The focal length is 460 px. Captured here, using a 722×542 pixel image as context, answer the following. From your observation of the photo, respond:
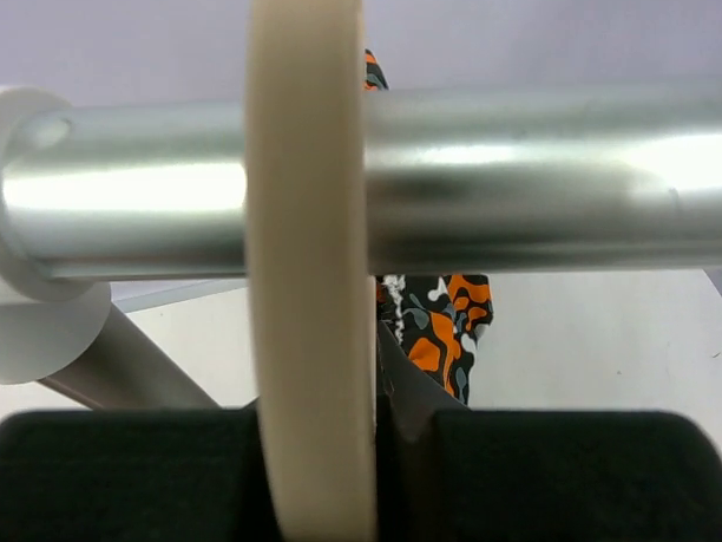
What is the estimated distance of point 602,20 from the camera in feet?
1.264

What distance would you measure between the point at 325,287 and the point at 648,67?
0.522m

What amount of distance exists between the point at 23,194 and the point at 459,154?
71mm

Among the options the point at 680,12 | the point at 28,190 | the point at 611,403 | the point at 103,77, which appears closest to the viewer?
the point at 28,190

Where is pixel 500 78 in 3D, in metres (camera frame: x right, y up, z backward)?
(0.128, 0.176, -0.421)

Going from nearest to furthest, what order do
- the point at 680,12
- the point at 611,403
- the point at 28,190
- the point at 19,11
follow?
the point at 28,190 < the point at 19,11 < the point at 680,12 < the point at 611,403

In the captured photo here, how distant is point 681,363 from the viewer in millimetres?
508

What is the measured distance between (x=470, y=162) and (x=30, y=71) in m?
0.386

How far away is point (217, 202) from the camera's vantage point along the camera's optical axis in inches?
2.87

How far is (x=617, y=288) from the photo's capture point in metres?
0.559

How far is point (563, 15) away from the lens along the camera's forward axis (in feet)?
1.230

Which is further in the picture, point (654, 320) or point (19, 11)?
point (654, 320)

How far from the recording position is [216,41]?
33.9 cm

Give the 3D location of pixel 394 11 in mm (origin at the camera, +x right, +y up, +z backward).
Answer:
(25, 195, -345)

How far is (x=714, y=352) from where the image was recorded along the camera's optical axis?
51.2 centimetres

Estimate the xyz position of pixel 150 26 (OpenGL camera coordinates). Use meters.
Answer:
(-0.147, 0.171, -0.320)

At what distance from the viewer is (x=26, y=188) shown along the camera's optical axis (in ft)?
0.247

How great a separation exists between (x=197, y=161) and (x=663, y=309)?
60.9cm

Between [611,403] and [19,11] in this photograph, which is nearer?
[19,11]

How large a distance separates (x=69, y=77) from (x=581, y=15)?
1.334ft

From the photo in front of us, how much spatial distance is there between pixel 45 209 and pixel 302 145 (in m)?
0.055

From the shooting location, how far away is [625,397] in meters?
0.494

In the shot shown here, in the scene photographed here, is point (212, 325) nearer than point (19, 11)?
No
